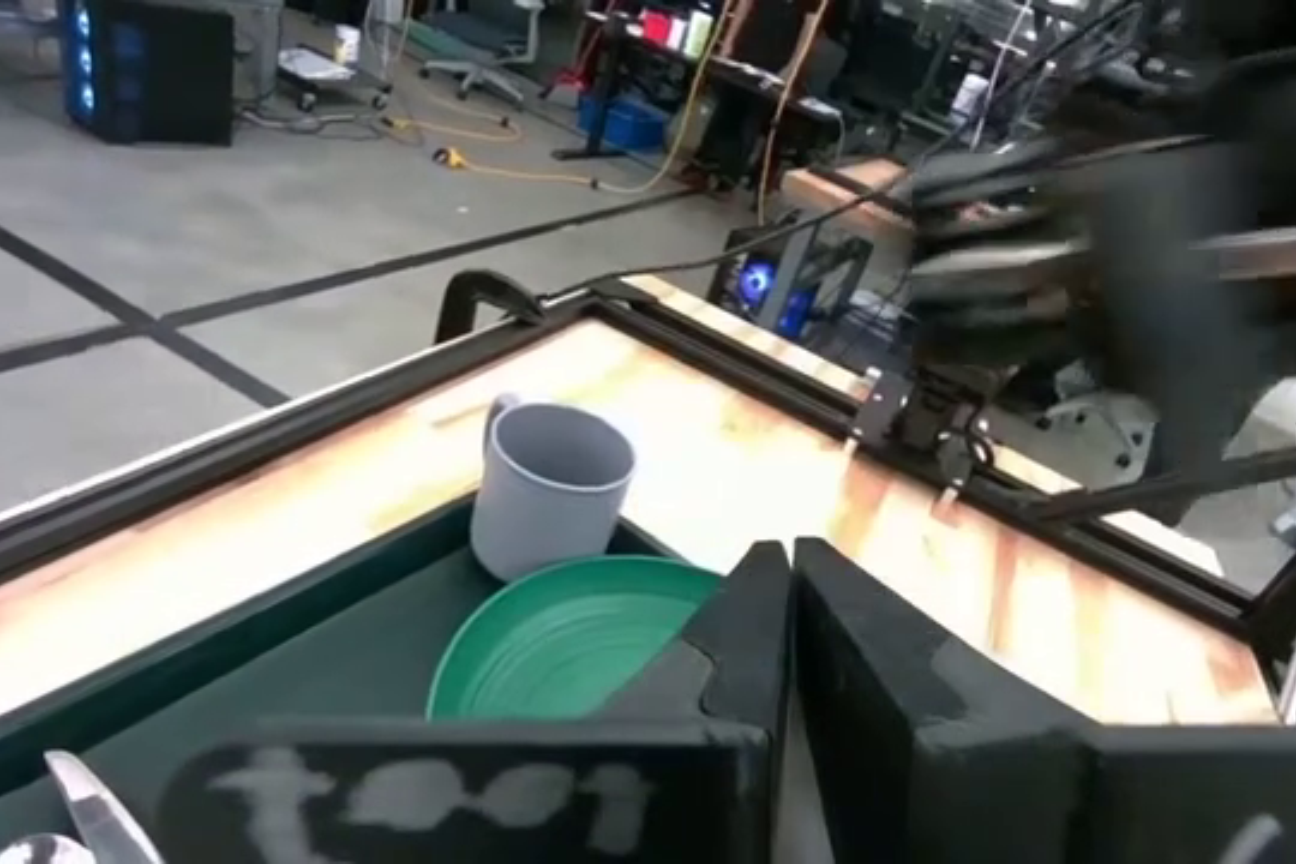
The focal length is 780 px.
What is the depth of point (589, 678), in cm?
44.2
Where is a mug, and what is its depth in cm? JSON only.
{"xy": [541, 517], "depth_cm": 44.8}
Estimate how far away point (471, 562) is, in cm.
49.8
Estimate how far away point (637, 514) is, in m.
0.61
